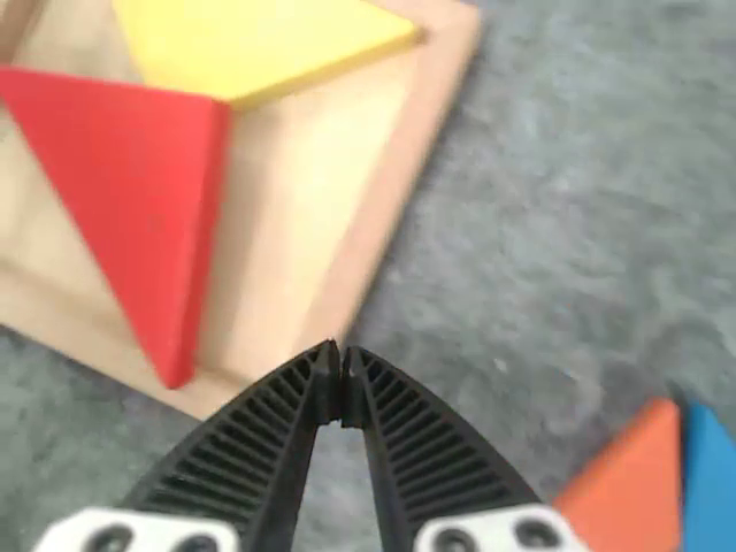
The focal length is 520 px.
Operator: How far does point <497, 523> sit from point <694, 27>? In centimetres, please.
Robot: 13.5
Operator: Say the depth of point <694, 27>. In centimetres, please.
Robot: 13.5
Operator: Would you say point <376, 252> or point <497, 523> is farther from the camera?
Robot: point <376, 252>
Operator: Compute the depth of point <567, 485> in camera coordinates. In centimetres, please.
Robot: 13.7
